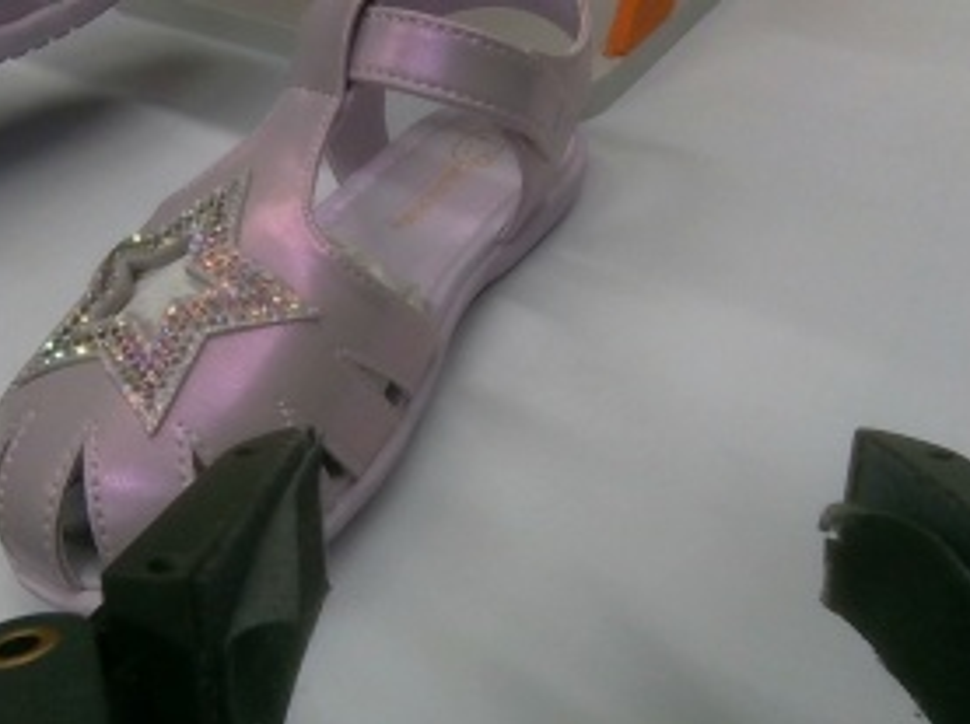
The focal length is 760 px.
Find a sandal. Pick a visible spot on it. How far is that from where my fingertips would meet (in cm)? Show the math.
Where the fingertips would meet: at (570, 464), depth ≈ 11.2 cm
Sandal: at (260, 323), depth ≈ 12.8 cm
Ahead = object depth - fingertip depth = 12.8 - 11.2 = 1.6 cm
Right of the fingertips ≈ -5.1 cm
Down from the fingertips ≈ -2.3 cm
Total distance = sqrt(ahead^2 + right^2 + down^2) = sqrt(1.6^2 + (-5.1)^2 + (-2.3)^2) = 5.8 cm
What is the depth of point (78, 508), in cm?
11.8
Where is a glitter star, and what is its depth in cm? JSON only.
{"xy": [148, 351], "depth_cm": 12.1}
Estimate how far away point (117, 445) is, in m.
0.116
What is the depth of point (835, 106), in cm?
25.0
